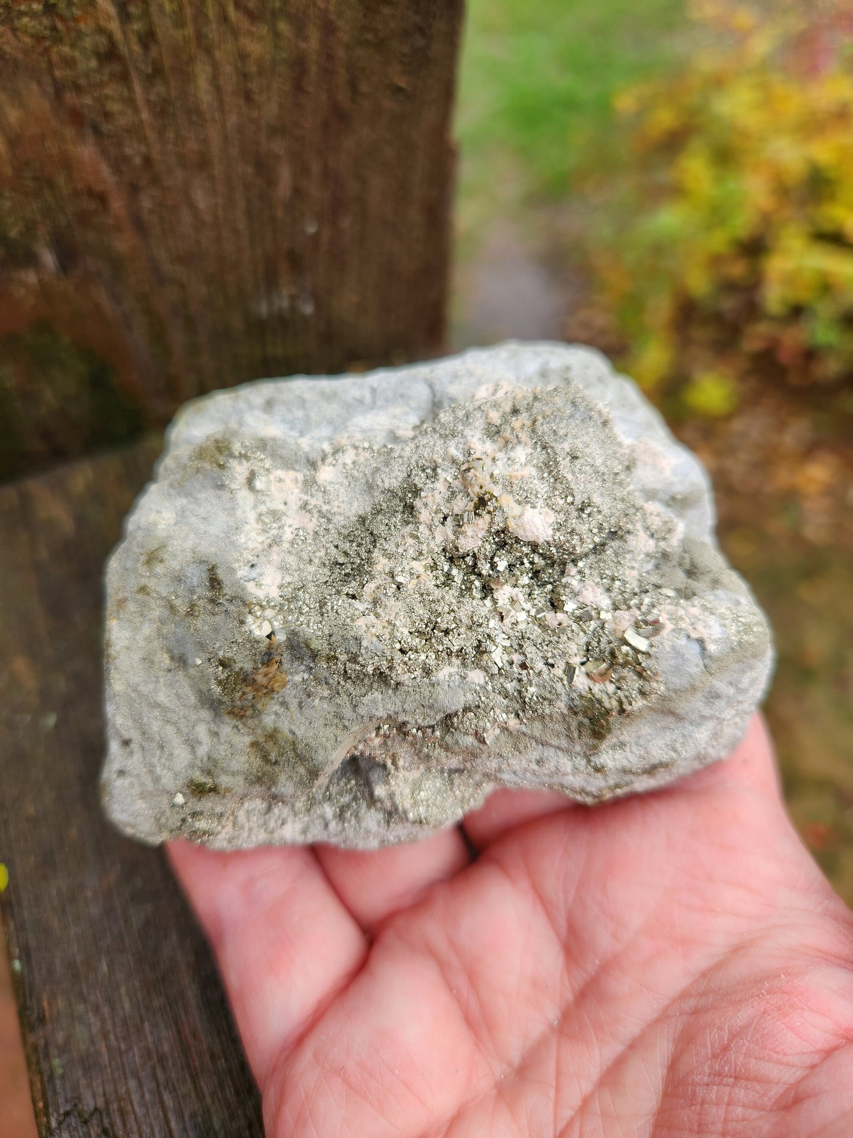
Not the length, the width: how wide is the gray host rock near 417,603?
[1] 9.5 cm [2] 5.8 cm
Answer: [1]
